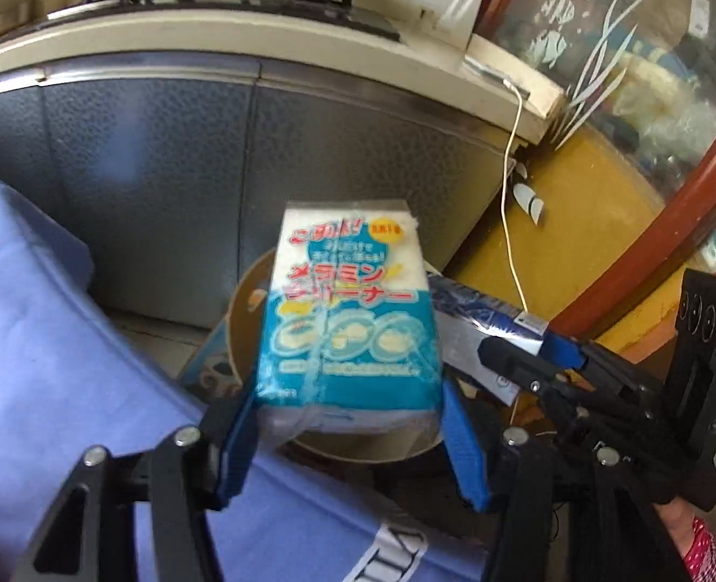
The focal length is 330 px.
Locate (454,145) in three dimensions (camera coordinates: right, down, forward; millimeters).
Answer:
(128, -193, 402)

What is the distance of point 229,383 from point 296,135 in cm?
33.2

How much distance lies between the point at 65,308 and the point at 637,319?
19.05 inches

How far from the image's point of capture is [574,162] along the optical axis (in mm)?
348

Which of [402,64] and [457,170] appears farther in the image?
[457,170]

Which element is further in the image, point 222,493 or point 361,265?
point 361,265

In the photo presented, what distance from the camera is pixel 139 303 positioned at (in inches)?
27.17

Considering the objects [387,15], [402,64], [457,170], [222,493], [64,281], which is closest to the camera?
[222,493]

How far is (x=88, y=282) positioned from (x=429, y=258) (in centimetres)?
57.3

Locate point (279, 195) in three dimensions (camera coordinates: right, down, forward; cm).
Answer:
(-11.5, -14.0, 46.9)

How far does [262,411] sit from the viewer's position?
0.102m

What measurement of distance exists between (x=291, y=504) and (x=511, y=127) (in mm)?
444

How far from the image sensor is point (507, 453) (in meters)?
0.071

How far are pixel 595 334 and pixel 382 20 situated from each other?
0.589 metres

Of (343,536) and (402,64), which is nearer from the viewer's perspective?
(343,536)

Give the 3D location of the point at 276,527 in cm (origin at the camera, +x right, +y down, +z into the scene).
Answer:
(-4.0, 11.7, 13.2)

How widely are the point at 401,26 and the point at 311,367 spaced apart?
68.0cm

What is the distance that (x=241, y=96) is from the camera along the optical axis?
1.123 feet

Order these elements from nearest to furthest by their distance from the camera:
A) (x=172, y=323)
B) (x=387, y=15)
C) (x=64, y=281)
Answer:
(x=64, y=281) < (x=387, y=15) < (x=172, y=323)

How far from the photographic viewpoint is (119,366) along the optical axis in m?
0.145

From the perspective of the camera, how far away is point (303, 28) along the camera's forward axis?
0.274 metres

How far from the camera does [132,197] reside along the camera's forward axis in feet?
1.470

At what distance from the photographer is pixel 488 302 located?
0.190 meters
